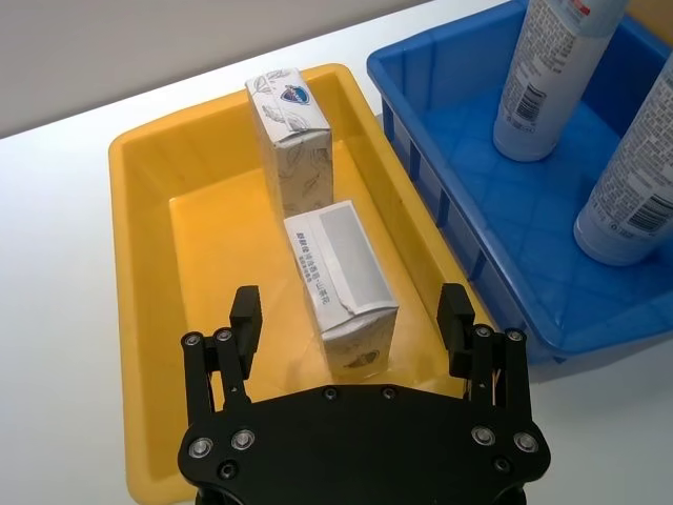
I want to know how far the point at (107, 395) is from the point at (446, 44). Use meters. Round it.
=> Somewhere around 0.35 meters.
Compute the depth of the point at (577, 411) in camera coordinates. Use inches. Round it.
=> Close to 9 inches.
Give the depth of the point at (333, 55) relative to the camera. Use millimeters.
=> Maybe 422 millimeters.
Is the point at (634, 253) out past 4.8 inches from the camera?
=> yep
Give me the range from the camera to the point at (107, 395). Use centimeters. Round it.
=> Its depth is about 28 centimeters.
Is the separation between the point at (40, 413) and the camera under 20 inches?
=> yep
